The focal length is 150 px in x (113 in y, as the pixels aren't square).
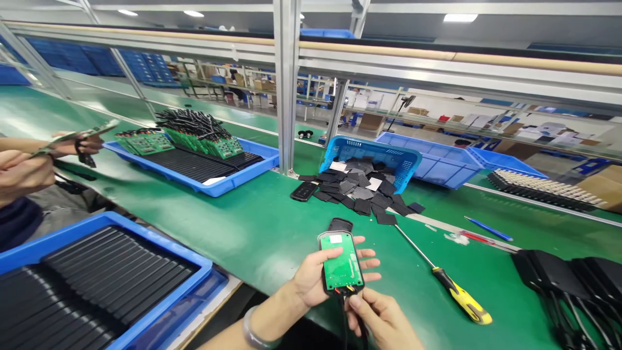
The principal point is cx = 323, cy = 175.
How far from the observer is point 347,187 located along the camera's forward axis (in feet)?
1.910

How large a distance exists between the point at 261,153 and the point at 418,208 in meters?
0.743

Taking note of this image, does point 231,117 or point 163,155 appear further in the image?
point 231,117

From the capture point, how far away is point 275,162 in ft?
2.156

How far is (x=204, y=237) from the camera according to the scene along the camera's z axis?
0.382 metres

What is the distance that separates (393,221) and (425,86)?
2.048 feet

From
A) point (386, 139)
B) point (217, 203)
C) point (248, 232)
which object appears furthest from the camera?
point (386, 139)

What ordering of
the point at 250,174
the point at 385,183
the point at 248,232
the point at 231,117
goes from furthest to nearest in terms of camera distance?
1. the point at 231,117
2. the point at 385,183
3. the point at 250,174
4. the point at 248,232

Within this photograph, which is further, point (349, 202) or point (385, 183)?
point (385, 183)

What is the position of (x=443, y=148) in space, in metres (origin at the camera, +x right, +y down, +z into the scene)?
(0.694, -0.207, 0.893)

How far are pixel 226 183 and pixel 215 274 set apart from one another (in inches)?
12.36

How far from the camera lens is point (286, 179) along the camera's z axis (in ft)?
2.040

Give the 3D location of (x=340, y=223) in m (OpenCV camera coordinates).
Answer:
(0.049, 0.187, 0.455)

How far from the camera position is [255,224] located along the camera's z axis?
427 mm

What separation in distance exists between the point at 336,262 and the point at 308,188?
344 millimetres

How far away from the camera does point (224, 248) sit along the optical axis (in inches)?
14.26

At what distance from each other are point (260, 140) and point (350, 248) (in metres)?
1.012

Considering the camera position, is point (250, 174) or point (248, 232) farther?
point (250, 174)

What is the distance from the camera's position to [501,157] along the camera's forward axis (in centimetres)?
132.2

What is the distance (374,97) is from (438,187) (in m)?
3.405

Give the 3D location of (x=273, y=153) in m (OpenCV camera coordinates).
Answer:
(-0.235, -0.139, 0.721)

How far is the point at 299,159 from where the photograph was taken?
825mm

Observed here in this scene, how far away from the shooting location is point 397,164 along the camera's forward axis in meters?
0.679
